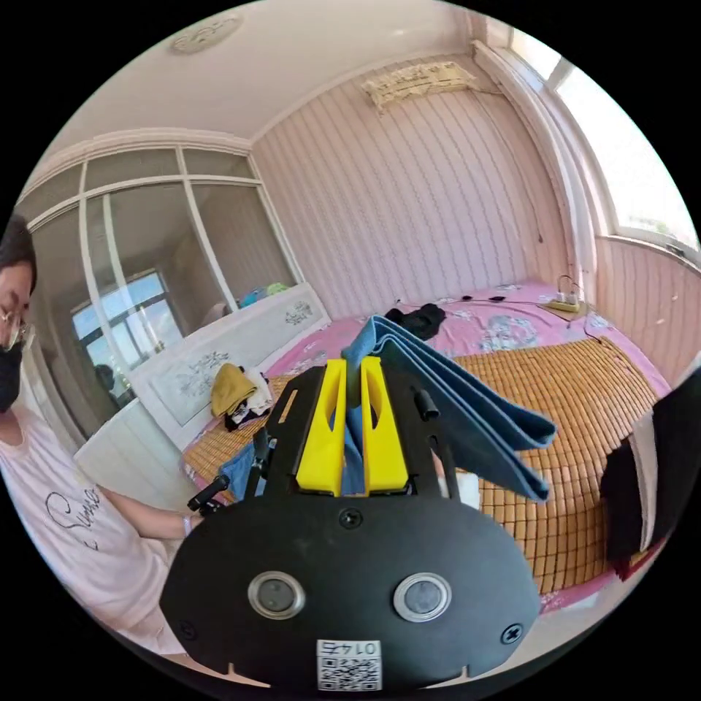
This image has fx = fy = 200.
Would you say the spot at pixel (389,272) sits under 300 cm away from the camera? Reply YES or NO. YES
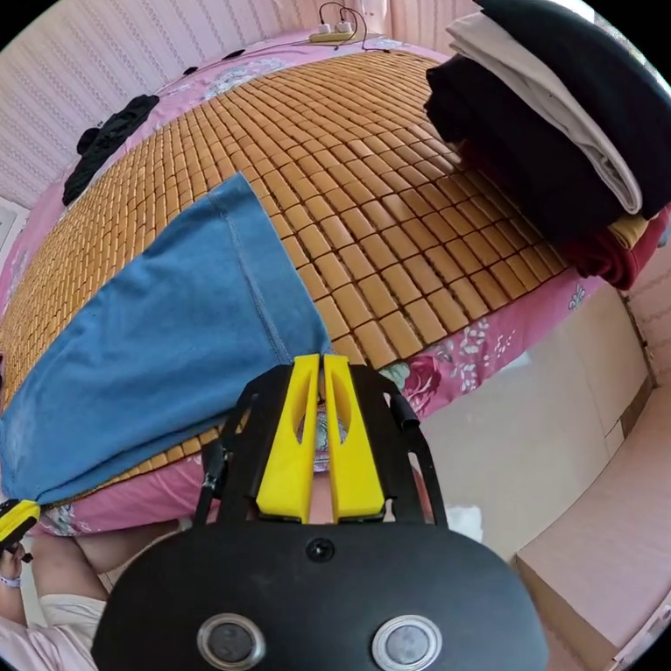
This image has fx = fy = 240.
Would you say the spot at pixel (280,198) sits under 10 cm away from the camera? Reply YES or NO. NO
